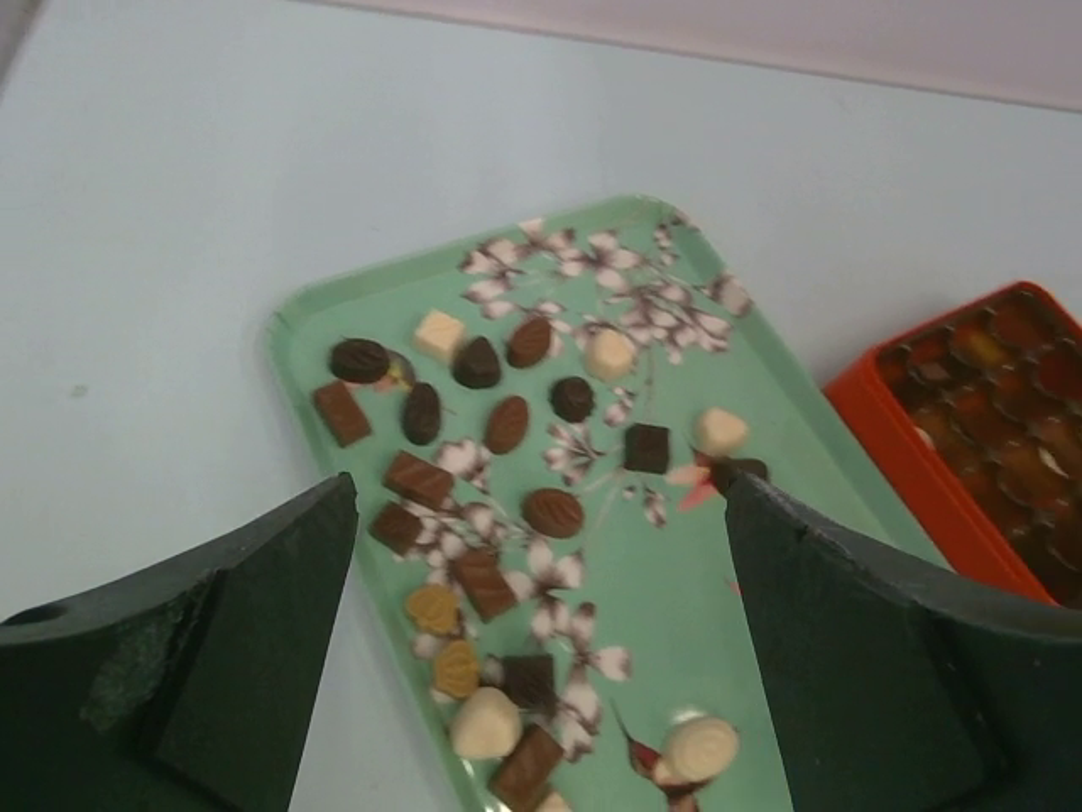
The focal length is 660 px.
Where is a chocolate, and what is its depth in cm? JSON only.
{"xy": [508, 423], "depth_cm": 38.0}
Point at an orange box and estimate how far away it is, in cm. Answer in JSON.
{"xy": [989, 432], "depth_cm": 41.3}
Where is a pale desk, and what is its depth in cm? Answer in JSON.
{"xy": [186, 203], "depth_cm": 42.7}
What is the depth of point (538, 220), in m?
0.452
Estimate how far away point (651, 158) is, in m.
0.533
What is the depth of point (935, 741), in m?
0.070
